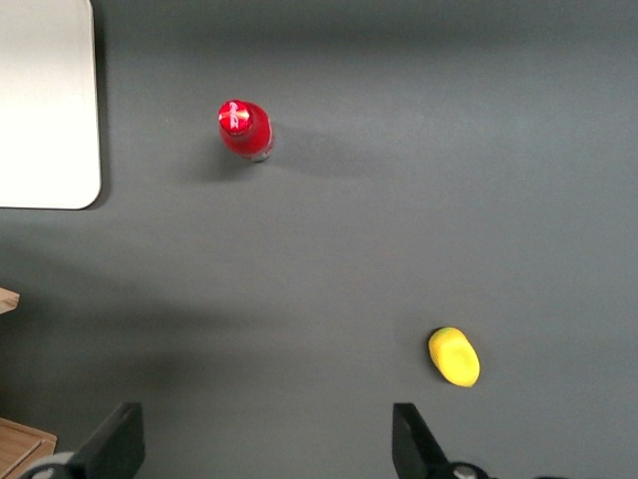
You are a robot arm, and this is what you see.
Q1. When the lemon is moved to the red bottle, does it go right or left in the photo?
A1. Left.

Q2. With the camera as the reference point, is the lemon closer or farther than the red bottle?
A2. Farther.

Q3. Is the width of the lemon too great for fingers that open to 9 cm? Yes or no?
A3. No.

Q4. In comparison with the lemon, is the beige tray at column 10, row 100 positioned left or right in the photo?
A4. Left.

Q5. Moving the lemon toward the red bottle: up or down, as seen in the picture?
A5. Up.

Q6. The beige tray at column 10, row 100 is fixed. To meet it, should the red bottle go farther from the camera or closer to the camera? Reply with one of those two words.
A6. Farther.

